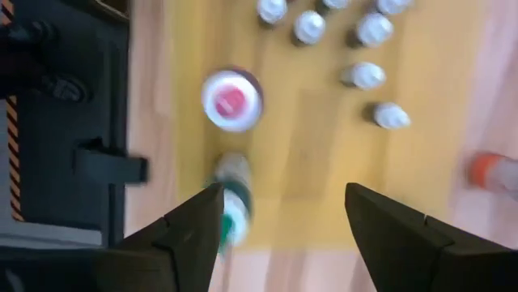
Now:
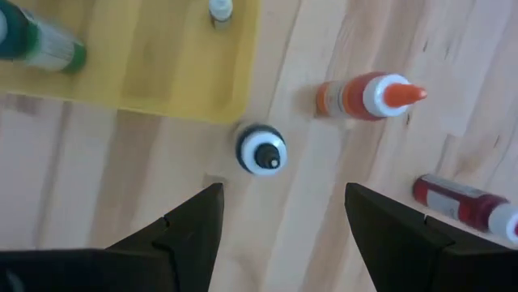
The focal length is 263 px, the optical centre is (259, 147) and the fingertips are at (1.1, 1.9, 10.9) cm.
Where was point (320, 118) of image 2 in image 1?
[473, 190]
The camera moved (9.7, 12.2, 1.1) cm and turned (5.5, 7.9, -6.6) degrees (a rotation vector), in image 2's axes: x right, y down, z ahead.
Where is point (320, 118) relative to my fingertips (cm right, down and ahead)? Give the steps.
In image 1: (473, 190)
Lens distortion: small
Corrected for the turn = (473, 190) rotated by (-5.5, -7.9, 6.6) degrees = (416, 232)
Shift in y = 232 − 118 = 114 px
Pixels from centre = 232 − 147 = 85 px
Depth = (focal length × move down − pixels from centre × move ahead) / shift = (263 × 12.2 − 85 × 1.1) / 114 = (3208.6 − 93.5) / 114 = 3115.1 / 114 = 27.3 cm
Right of the camera = (x − centre x) × depth / focal length = (320 − 259) × 27.3 / 263 = 6.3 cm
Down from the camera = (y − centre y) × depth / focal length = (118 − 147) × 27.3 / 263 = -3.0 cm
From the fingertips = (right, down, depth) − fingertips = (6.3, -3.0, 27.3) − (1.1, 1.9, 10.9) = (5.2, -4.9, 16.4) cm
If I closed now, would that point be between the fingertips? no
